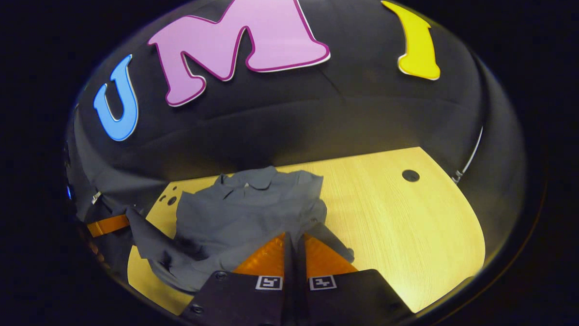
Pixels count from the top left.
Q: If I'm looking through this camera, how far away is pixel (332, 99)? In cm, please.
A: 30 centimetres
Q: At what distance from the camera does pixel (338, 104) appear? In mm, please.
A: 308 millimetres
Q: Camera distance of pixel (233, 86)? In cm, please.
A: 26 centimetres
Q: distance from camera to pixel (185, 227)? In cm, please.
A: 31 centimetres
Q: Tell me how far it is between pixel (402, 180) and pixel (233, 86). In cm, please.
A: 47 centimetres
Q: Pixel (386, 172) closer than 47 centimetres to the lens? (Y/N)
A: Y
